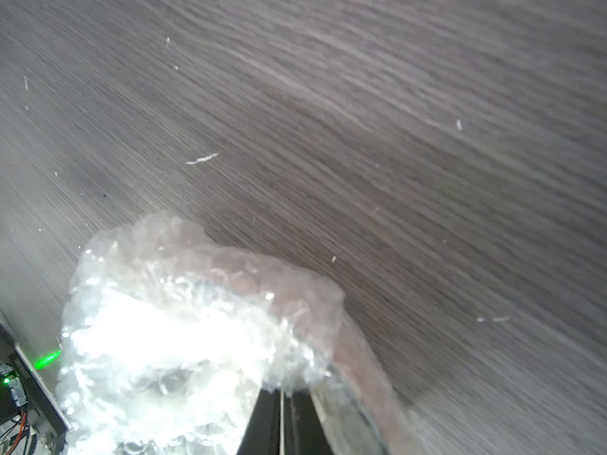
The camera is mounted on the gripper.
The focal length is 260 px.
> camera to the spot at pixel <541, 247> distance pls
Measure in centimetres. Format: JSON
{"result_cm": 8.2}
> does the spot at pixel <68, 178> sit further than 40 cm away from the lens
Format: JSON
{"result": false}
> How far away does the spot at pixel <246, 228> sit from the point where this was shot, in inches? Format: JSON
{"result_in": 5.0}
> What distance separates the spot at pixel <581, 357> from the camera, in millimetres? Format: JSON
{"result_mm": 84}
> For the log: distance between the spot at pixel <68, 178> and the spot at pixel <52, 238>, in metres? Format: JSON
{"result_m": 0.074}
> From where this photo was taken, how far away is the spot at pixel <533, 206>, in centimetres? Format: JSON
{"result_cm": 8.1}
